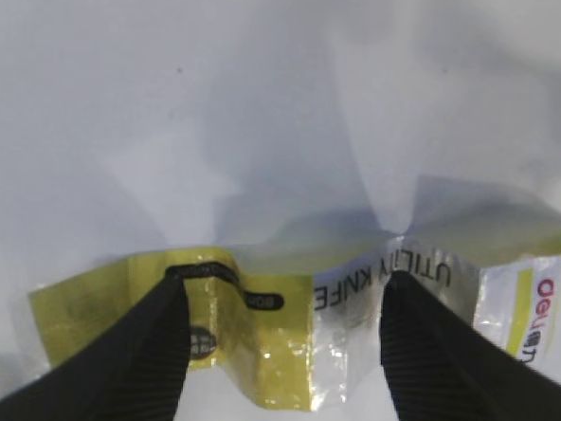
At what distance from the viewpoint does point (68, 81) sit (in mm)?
98

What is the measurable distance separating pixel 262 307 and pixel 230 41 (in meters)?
0.06

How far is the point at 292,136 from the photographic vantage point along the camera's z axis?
0.353ft

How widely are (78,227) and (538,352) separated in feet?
0.40

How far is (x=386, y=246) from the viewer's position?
0.12m

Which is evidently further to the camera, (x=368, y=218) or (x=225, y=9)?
(x=368, y=218)

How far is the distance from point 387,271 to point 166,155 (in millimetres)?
64

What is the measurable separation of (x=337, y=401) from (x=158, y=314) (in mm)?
54

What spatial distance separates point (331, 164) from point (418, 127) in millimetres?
22

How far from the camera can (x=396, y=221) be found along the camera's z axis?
0.12 meters

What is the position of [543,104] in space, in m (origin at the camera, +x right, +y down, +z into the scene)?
(0.063, -0.025, 0.110)

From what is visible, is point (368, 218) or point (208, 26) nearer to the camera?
point (208, 26)

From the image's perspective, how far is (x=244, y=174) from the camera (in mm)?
110

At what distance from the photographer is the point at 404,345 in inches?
4.05

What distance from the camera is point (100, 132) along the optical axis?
0.337ft

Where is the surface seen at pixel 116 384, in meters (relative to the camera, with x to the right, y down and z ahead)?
(-0.025, 0.027, 0.074)

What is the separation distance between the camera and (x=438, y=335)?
0.09m

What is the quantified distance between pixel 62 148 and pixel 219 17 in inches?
1.76

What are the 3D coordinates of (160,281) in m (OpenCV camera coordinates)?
(-0.028, 0.017, 0.112)

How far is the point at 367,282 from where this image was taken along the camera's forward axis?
11.8 cm
